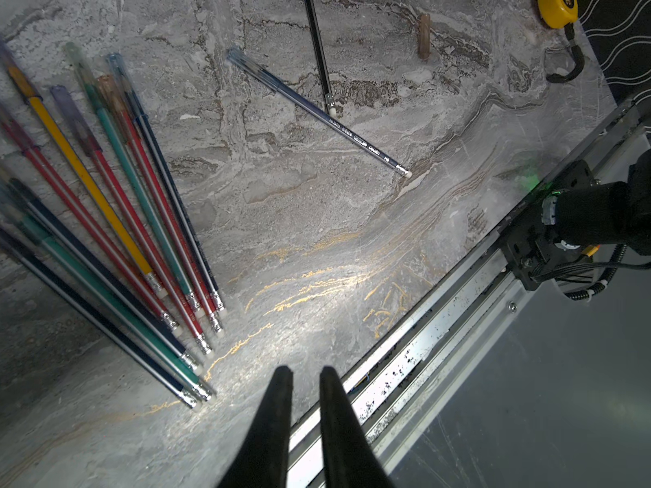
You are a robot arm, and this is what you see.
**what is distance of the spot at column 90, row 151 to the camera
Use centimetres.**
approximately 17.5 cm

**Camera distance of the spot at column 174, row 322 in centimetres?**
approximately 19.1 cm

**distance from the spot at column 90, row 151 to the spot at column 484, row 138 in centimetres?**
approximately 38.9 cm

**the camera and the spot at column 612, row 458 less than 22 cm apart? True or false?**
false

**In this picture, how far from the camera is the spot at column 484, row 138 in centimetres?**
approximately 33.3 cm

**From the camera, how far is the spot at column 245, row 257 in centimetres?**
approximately 21.6 cm

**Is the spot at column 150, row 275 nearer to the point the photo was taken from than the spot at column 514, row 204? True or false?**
true

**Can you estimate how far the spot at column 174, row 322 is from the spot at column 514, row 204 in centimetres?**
approximately 38.2 cm

